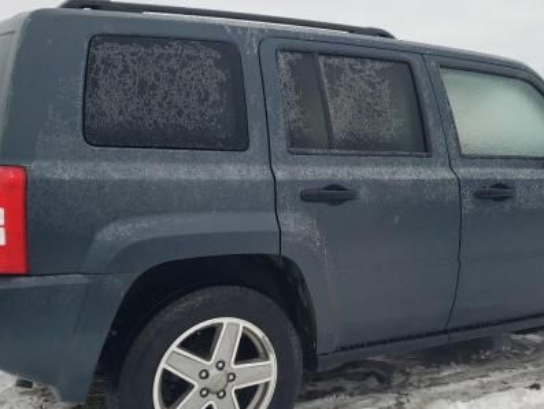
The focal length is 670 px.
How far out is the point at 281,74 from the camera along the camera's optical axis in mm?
2942

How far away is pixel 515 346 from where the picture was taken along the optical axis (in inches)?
172

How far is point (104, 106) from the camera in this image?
2599 mm

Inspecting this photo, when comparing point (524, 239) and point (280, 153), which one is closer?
point (280, 153)

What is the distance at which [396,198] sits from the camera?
3075 mm

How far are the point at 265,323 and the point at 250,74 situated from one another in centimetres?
104

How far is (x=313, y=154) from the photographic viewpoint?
2940 millimetres

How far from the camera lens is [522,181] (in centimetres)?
347

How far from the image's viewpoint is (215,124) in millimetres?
2786

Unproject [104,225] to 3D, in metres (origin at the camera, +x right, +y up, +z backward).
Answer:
(-0.61, -0.08, -2.50)

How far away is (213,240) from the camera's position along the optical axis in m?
2.67

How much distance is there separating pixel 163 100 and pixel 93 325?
91 cm

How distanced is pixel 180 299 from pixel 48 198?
64 centimetres

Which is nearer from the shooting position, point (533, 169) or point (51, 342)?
point (51, 342)

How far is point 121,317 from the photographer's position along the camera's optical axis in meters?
2.75

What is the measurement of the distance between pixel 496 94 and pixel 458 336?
1.32m

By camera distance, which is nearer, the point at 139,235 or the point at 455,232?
the point at 139,235

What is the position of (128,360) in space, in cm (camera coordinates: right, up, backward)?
(-56, -60, -261)

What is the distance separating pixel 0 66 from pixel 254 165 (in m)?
1.03

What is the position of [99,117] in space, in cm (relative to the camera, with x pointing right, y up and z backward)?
(-65, 33, -258)

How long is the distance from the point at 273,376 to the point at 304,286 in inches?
16.4
